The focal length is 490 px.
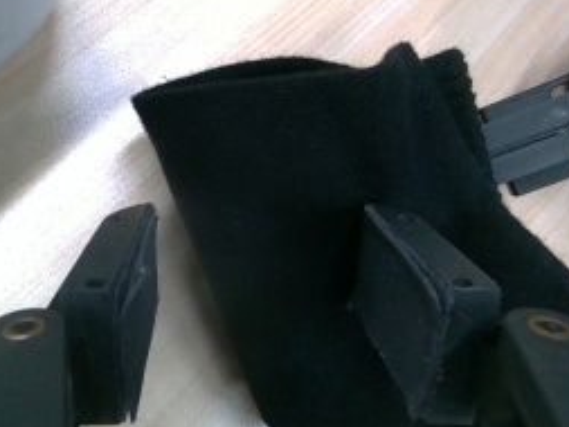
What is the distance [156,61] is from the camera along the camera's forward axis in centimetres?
13.1

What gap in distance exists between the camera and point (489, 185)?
0.367 ft

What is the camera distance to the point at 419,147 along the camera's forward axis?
0.102 meters

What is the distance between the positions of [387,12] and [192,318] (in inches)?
4.70

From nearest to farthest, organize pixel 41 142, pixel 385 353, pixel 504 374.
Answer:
pixel 504 374 → pixel 385 353 → pixel 41 142

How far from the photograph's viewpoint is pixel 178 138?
3.62 inches

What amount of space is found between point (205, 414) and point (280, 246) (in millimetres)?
55

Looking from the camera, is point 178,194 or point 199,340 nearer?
point 178,194

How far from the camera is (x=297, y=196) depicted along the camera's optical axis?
3.72 inches

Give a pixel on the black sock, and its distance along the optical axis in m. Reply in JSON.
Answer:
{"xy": [331, 268], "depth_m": 0.101}

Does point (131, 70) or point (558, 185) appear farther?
point (558, 185)

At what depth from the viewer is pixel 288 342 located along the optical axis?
102 millimetres

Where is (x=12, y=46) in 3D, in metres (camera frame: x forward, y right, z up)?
(0.101, -0.061, 0.038)

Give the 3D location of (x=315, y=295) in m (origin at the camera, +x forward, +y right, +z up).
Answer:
(0.101, 0.006, -0.017)

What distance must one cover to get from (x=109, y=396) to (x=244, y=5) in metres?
0.119

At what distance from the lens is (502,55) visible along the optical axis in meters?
0.189

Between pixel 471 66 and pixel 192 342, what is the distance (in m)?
0.136

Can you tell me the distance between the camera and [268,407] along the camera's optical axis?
4.02 inches
